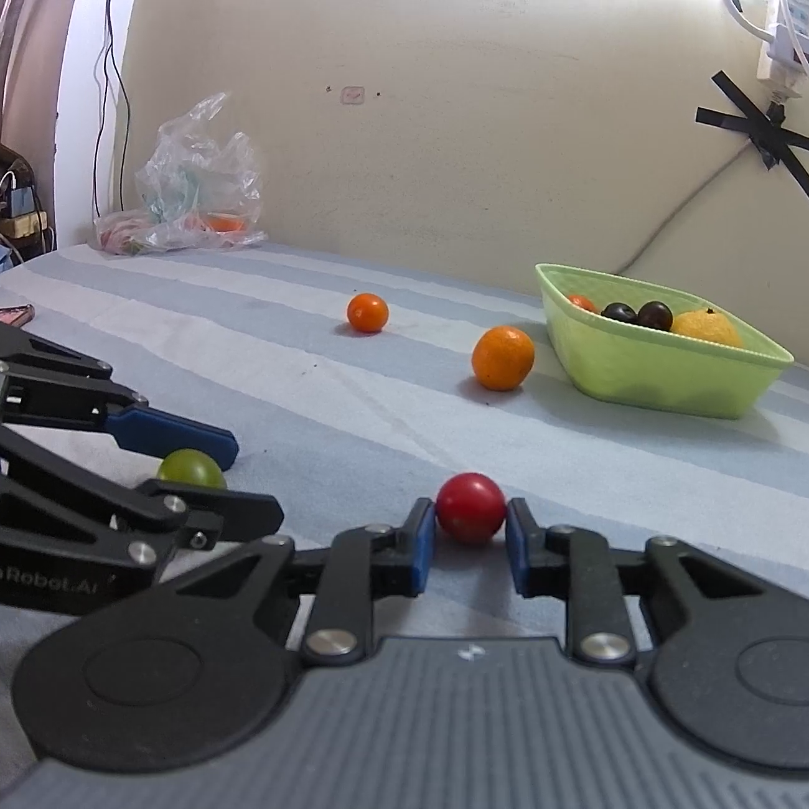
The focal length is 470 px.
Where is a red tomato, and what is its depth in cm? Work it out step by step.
Position in the image: (469, 507)
Edge pixels: (444, 482), (495, 533)
Apparent size = √((495 - 444)² + (533 - 482)²) = 72 px
Real size ≈ 2.4 cm
Distance = focal length · real size / apparent size = 470 · 2.4 / 72 = 15.7 cm
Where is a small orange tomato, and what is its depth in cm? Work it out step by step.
Position in the image: (367, 312)
Edge pixels: (347, 308), (388, 319)
Apparent size = √((388 - 347)² + (319 - 308)²) = 42 px
Real size ≈ 3.0 cm
Distance = focal length · real size / apparent size = 470 · 3.0 / 42 = 33.6 cm
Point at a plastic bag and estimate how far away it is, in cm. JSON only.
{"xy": [193, 180], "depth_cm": 52.4}
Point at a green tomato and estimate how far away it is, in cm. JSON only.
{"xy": [190, 470], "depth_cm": 13.9}
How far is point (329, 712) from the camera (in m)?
0.041
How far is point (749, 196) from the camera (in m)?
0.409
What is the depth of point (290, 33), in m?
0.459
